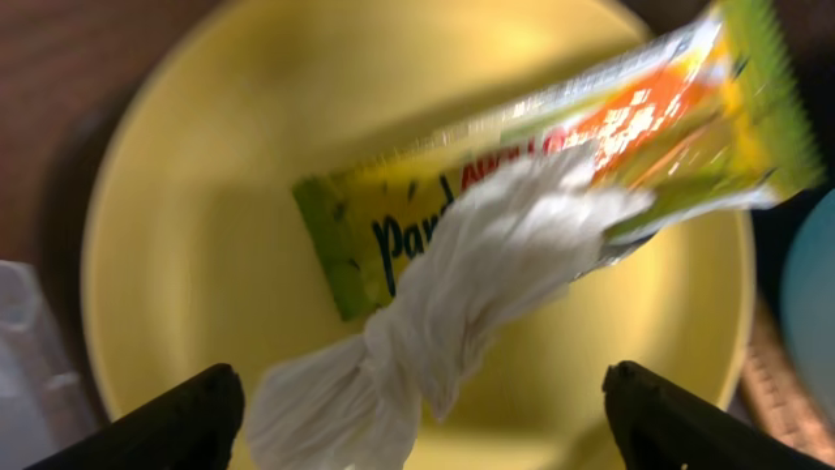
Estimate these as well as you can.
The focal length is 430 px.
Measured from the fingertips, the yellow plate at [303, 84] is 10.7 cm away.
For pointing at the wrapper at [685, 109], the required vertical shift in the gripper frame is up.
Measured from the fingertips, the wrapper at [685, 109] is 9.7 cm away.
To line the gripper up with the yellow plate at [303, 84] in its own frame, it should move 4.0 cm left and 5.5 cm up.
